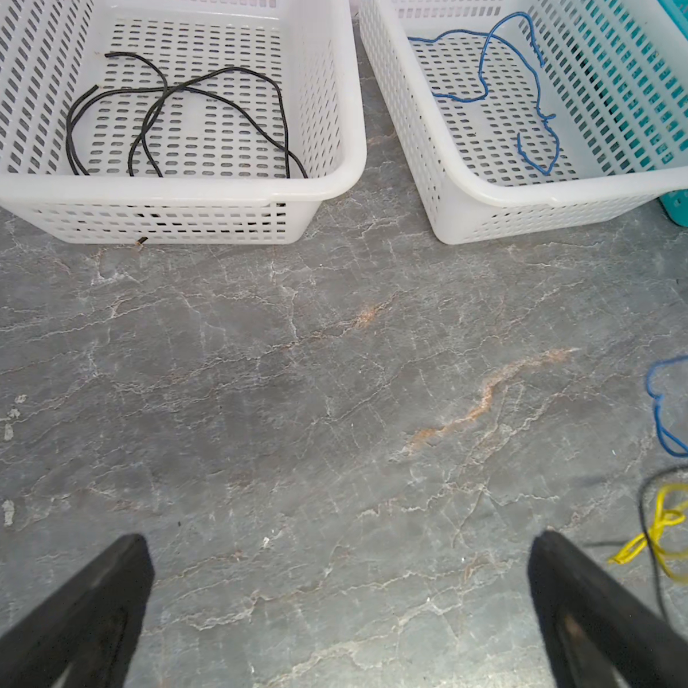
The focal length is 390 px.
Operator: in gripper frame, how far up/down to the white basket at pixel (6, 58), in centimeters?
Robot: 13.1 centimeters up
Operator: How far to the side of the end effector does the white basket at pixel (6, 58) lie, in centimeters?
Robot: 23.0 centimeters left
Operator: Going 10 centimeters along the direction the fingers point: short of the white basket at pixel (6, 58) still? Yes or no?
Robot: yes
